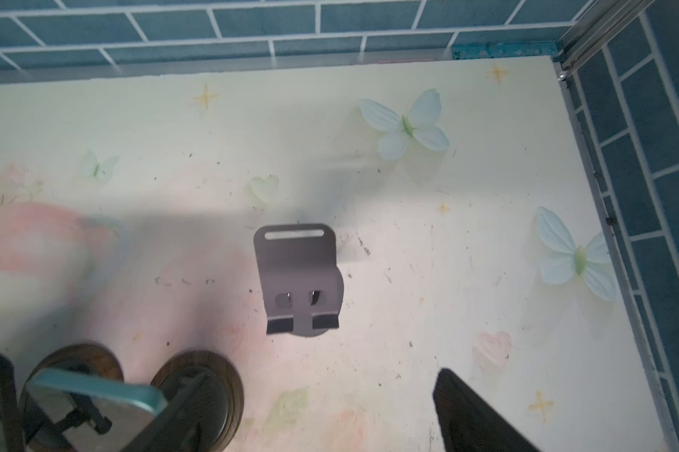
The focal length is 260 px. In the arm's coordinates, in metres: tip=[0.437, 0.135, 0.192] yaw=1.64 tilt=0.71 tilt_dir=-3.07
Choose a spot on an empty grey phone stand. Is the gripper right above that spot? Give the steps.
Empty grey phone stand: at (296, 276)
Spot straight below the gripper: (318, 334)
Offset right in the picture: about -0.017 m
Offset up in the picture: about 0.047 m
Picture right, in the arm's axes = (cos(yaw), sin(yaw)) = (cos(1.64), sin(1.64)) = (-0.069, 0.998)
Picture up, in the arm's axes = (-sin(yaw), cos(yaw)) = (-0.998, -0.069)
Move = offset right * picture right + offset up * picture up = -0.017 * (-0.069, 0.998) + 0.047 * (-0.998, -0.069) = (-0.046, -0.020) m
Goal = tip + move = (0.437, 0.135) + (-0.046, -0.020) = (0.391, 0.115) m
Length of the move = sqrt((-0.046)^2 + (-0.020)^2) = 0.050 m
Lined up (within 0.02 m)? 0.050 >= 0.02, so no
